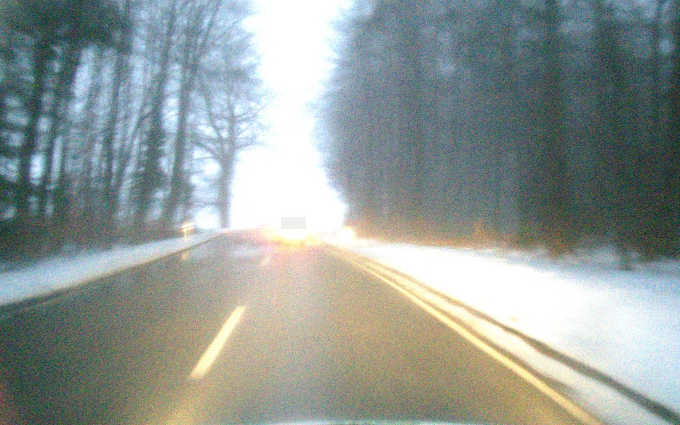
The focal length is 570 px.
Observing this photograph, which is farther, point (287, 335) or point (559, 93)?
point (559, 93)

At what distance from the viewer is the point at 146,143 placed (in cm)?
3807

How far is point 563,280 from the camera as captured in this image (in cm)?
1066

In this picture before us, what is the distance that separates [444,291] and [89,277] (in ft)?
25.3

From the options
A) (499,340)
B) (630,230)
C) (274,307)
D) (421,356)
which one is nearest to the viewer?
(421,356)

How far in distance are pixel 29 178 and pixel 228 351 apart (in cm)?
1532

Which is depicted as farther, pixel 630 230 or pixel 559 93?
pixel 559 93

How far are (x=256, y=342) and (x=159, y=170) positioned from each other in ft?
110

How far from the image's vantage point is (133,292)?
10.7 meters

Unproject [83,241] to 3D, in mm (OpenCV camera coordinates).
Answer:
(-11209, 1335, 24422)

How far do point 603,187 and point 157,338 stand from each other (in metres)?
12.9

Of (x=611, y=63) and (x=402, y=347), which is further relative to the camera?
(x=611, y=63)

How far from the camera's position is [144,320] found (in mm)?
8111

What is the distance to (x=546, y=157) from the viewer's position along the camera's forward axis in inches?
701

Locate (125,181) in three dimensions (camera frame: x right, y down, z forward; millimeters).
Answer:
(-11667, -1398, 30252)

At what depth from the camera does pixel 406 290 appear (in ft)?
40.0

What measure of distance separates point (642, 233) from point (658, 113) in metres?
2.92

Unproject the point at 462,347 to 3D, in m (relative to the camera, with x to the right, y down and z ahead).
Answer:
(1.40, 1.58, 6.86)

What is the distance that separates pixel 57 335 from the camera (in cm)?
714

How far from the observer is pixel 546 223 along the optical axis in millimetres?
16206

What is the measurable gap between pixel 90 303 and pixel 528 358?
698 centimetres

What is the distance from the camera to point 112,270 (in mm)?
13852

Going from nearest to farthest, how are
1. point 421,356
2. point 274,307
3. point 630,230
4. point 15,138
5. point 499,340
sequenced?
point 421,356 < point 499,340 < point 274,307 < point 630,230 < point 15,138
